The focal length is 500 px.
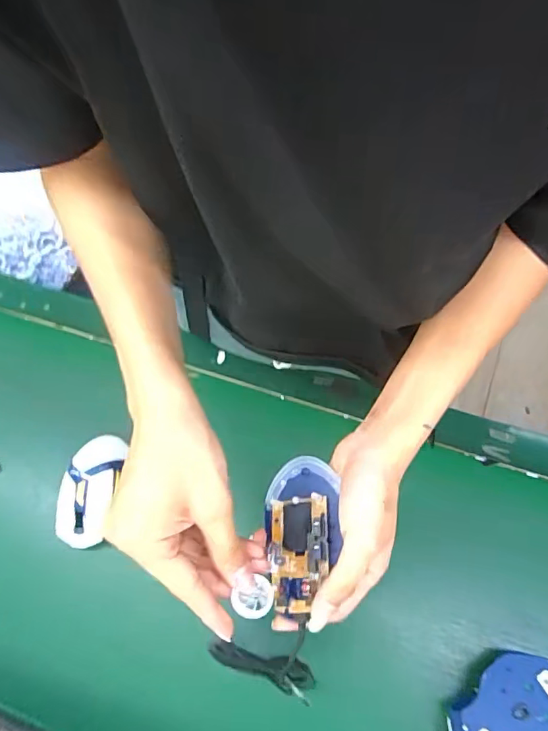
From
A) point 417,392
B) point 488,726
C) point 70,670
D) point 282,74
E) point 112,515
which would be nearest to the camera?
point 282,74

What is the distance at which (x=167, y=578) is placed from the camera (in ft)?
0.918

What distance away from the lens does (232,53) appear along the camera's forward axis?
206mm

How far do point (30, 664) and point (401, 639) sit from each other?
1.481 feet

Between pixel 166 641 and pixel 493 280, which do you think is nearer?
pixel 493 280

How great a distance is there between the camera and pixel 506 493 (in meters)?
0.522

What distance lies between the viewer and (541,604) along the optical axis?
46.9 centimetres

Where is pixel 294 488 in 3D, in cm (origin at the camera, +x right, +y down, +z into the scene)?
(1.7, 9.6, 37.3)

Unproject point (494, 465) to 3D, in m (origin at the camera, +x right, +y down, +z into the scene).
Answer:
(0.252, 0.115, 0.533)

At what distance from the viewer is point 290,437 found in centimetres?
58.6

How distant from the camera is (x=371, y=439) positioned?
345 millimetres

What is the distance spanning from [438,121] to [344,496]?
225 mm

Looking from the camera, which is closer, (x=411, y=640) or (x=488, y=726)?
(x=488, y=726)

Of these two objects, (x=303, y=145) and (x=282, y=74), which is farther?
(x=303, y=145)

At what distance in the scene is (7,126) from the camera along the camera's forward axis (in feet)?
1.137

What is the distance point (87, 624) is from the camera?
0.639 meters

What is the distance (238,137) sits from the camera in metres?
0.238

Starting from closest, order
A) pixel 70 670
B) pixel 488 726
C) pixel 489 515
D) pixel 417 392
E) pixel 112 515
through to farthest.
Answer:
pixel 112 515 → pixel 417 392 → pixel 488 726 → pixel 489 515 → pixel 70 670

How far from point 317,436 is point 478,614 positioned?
0.257m

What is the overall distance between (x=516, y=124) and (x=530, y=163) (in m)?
0.025

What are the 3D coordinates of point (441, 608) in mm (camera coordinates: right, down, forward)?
(171, 248, 468)

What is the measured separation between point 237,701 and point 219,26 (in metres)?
0.675

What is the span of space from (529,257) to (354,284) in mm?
142
